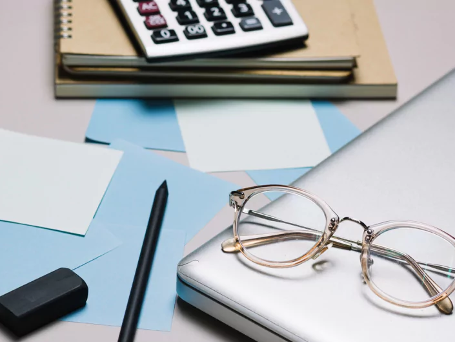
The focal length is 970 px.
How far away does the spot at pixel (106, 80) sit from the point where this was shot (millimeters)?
The camera is 578mm from the spot at pixel (106, 80).

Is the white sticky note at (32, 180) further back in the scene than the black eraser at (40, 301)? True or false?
true

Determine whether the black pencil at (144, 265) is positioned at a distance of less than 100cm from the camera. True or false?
true

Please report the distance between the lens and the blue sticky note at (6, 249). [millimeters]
Roughly 485mm from the viewpoint.

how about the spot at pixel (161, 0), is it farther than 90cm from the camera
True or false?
false

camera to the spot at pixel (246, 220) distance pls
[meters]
Approximately 0.467m.

